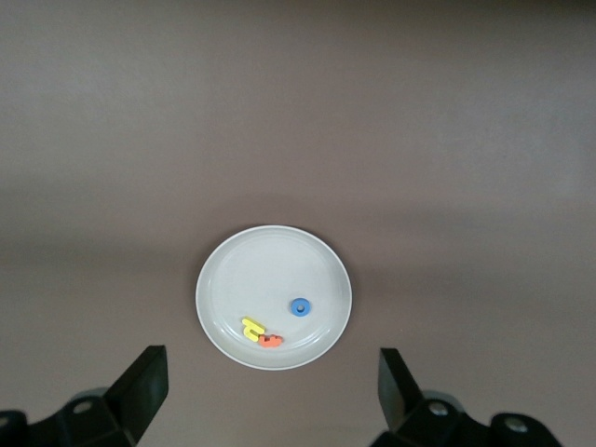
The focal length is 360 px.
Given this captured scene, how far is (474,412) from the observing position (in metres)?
0.527

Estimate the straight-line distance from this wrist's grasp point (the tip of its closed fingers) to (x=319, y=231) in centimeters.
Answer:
30.6

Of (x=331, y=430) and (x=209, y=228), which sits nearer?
(x=209, y=228)

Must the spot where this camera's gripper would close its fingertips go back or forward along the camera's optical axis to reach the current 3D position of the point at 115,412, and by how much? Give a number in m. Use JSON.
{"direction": "back", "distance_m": 0.052}

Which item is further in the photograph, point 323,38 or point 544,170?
point 544,170

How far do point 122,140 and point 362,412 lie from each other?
492 mm

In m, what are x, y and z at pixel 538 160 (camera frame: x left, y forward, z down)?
(-0.302, 0.452, -0.081)

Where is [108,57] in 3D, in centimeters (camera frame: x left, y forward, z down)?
(22.1, 41.1, -19.3)

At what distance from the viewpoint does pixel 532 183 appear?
1.502 ft

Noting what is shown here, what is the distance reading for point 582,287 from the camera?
1.611 feet

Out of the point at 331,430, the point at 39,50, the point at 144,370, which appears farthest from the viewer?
the point at 331,430

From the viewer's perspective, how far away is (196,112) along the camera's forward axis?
0.427 m

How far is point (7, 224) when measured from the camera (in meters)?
0.449

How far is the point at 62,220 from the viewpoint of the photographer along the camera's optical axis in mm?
451

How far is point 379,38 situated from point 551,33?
20.4 cm

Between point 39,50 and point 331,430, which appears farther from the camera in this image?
point 331,430

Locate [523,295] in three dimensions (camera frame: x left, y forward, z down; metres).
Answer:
(-0.307, 0.491, 0.097)

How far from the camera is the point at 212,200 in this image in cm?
45.1

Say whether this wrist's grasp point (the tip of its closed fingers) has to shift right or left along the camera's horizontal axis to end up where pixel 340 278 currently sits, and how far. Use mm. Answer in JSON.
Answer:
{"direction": "right", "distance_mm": 62}

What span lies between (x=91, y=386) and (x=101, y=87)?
0.402 metres

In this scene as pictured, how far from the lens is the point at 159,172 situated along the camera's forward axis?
17.38 inches

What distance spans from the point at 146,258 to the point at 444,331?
41.4 cm

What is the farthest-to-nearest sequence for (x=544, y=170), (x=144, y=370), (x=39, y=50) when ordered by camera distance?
(x=544, y=170) > (x=39, y=50) > (x=144, y=370)

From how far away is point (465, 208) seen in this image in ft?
1.516

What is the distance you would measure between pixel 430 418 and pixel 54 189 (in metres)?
0.493

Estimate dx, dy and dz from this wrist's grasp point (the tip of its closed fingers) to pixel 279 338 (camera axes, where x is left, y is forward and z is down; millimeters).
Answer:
(17, 321, 93)

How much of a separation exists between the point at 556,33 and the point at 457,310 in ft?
1.182
